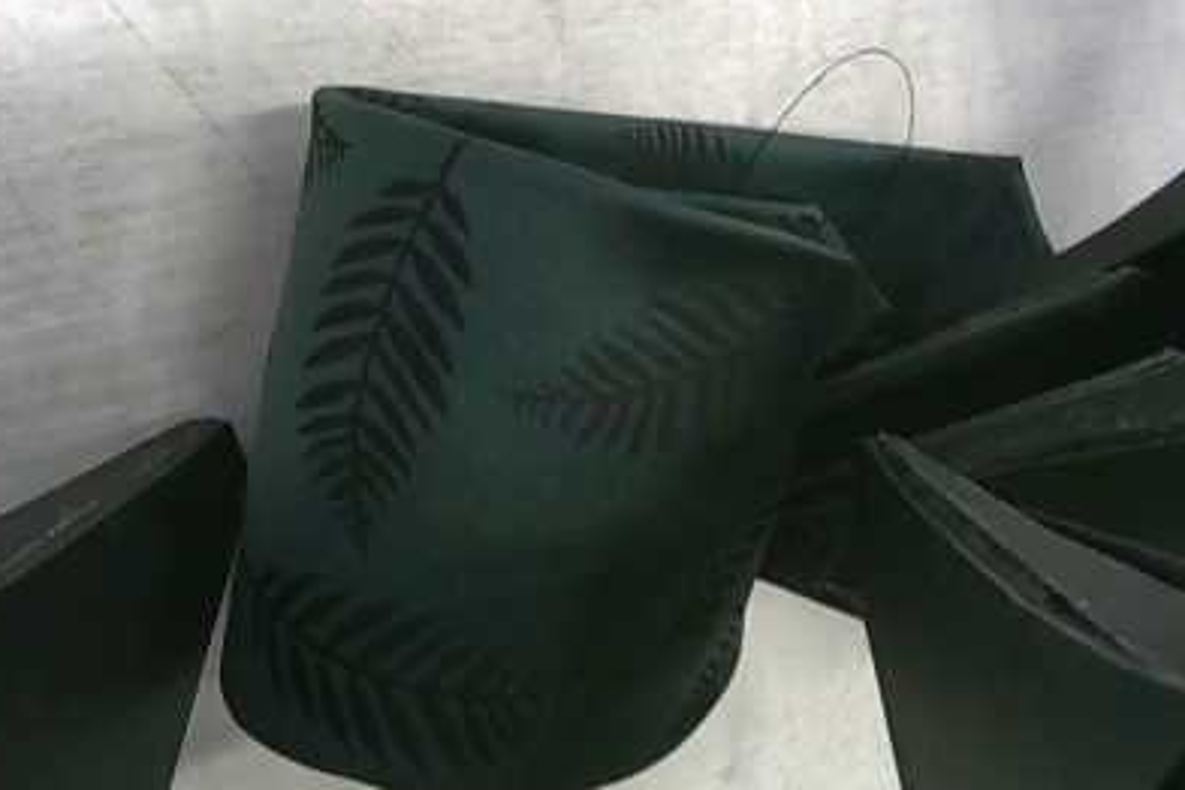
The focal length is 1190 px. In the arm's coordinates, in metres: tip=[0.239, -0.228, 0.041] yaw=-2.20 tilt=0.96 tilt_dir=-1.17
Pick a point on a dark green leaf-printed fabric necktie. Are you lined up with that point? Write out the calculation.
Dark green leaf-printed fabric necktie: at (562, 324)
Spot straight below the gripper: (538, 457)
Offset right in the picture ≈ -0.013 m (measured parallel to the ground, though from here the point appears right of the landing spot)
Offset up in the picture ≈ 0.019 m
Picture right, in the arm's axes = (cos(yaw), sin(yaw)) = (cos(-2.20), sin(-2.20)) = (-0.589, -0.808)
Picture up, in the arm's axes = (-sin(yaw), cos(yaw)) = (0.808, -0.589)
Move = offset right × picture right + offset up × picture up = -0.013 × (-0.589, -0.808) + 0.019 × (0.808, -0.589) = (0.023, -0.001) m
Target = tip + move = (0.239, -0.228) + (0.023, -0.001) = (0.262, -0.229) m
Length of the move = √(0.023² + (-0.001)²) = 0.023 m
Lined up (within 0.02 m)? 0.023 ≥ 0.02, so no
